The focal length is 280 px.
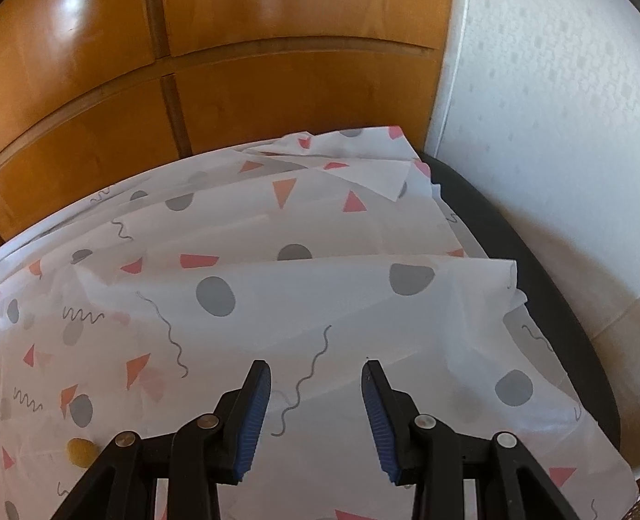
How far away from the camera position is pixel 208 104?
299 mm

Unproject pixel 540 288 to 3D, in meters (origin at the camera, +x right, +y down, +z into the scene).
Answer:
(0.250, 0.024, 0.249)

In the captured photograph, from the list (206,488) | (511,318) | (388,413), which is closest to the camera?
(206,488)

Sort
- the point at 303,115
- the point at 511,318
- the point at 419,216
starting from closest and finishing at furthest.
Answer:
the point at 511,318, the point at 419,216, the point at 303,115

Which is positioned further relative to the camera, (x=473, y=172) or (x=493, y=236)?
(x=473, y=172)

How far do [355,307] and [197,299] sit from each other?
11.5 cm

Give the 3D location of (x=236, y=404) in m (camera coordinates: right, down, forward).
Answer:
(-0.027, 0.047, 0.081)

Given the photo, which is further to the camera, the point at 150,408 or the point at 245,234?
the point at 245,234

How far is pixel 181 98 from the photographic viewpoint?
27.8 centimetres

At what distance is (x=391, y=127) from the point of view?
27.8cm

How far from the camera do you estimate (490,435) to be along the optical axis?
149mm

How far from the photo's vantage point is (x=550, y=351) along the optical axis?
19.5 cm

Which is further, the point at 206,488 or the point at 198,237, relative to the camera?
the point at 198,237

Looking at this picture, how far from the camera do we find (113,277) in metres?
0.211

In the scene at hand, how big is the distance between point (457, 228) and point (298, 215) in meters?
0.176

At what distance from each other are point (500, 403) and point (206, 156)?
1.355 feet

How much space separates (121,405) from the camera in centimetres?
15.7

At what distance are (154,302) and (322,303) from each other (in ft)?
0.454

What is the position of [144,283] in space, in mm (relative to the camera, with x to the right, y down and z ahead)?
(-145, 16, 202)

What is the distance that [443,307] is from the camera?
0.580 ft

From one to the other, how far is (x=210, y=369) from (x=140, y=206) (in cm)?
22.7

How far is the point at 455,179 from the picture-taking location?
374 millimetres

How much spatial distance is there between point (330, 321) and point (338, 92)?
1.040 ft
